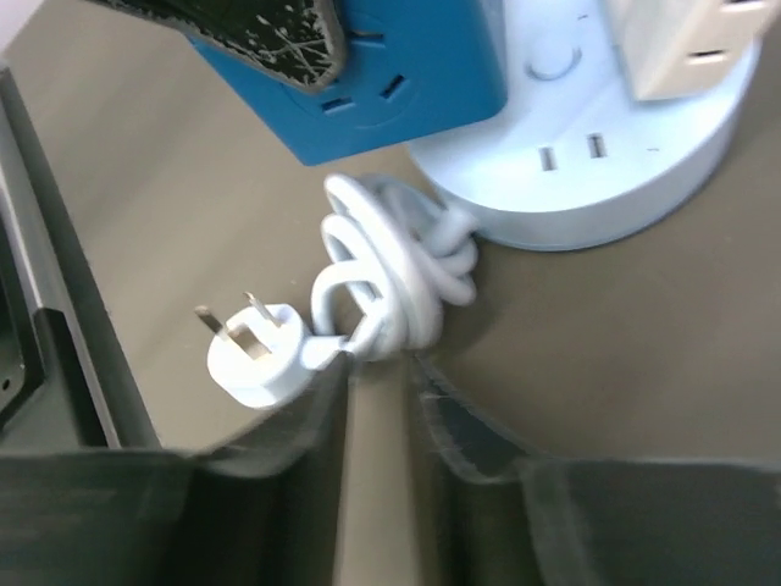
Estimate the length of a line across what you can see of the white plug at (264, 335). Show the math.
True span ≈ 3.6 cm
Edges: (229, 393), (284, 304)
Apparent span = √((284 − 229)² + (393 − 304)²) = 105 px
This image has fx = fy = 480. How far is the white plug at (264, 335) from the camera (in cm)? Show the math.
Distance = focal length × true span / apparent span = 480 × 3.6 / 105 = 16.5 cm
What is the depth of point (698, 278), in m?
0.135
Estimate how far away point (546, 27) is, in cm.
14.2
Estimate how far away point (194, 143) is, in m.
0.255
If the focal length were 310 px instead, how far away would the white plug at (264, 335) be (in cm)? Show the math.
Distance = focal length × true span / apparent span = 310 × 3.6 / 105 = 10.6 cm
